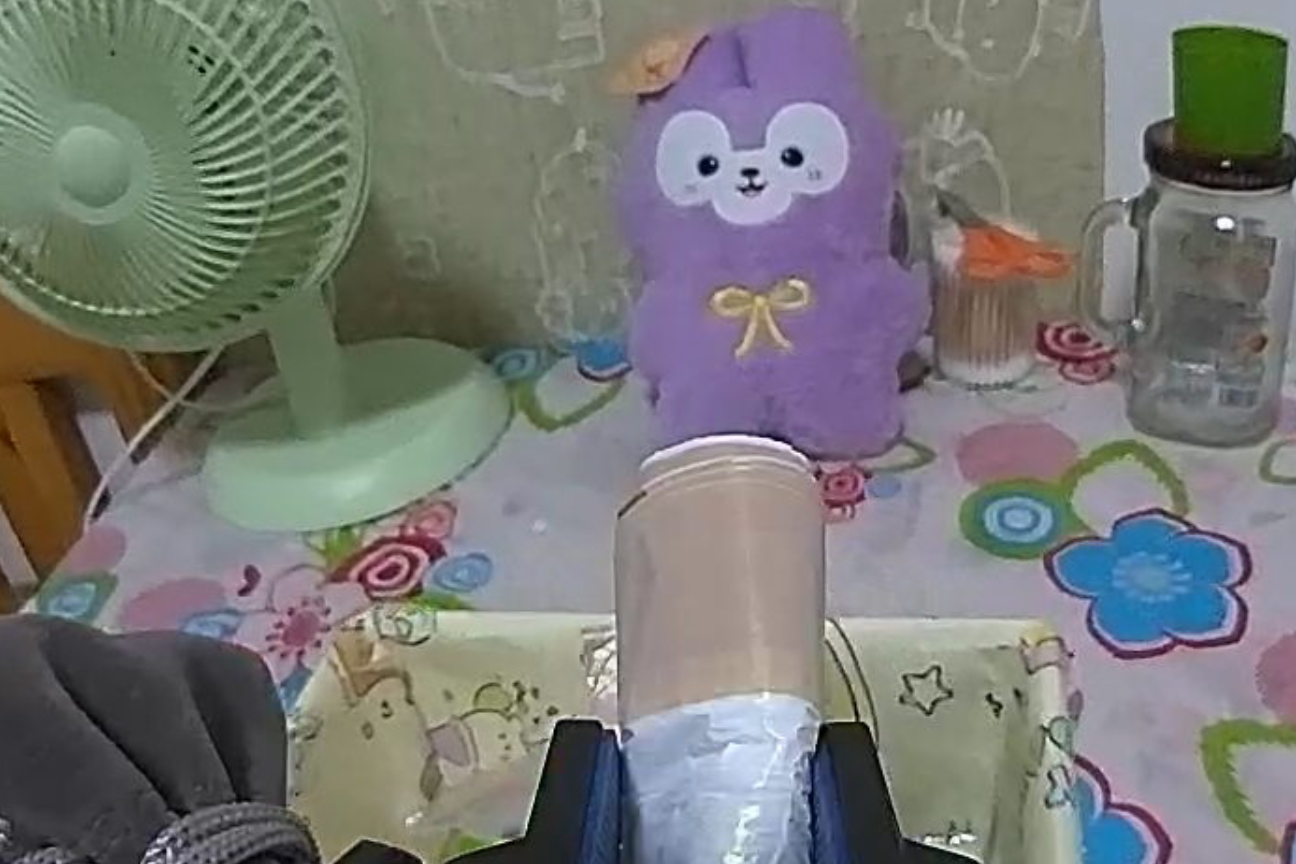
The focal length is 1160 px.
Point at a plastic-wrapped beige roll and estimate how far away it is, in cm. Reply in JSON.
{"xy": [717, 668], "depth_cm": 12.1}
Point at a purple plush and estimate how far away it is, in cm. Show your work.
Pixel: (763, 238)
Edge pixels: (632, 251), (900, 226)
Apparent size = sqrt((900 - 632)^2 + (251 - 226)^2) = 269 px
Physical size: about 12.7 cm
Depth = focal length * physical size / apparent size = 1160 * 12.7 / 269 = 54.8 cm
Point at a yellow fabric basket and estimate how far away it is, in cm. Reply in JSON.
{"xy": [1063, 799], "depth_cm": 23.2}
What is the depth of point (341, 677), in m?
0.301
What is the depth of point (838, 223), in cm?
51.2
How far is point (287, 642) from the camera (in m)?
0.468
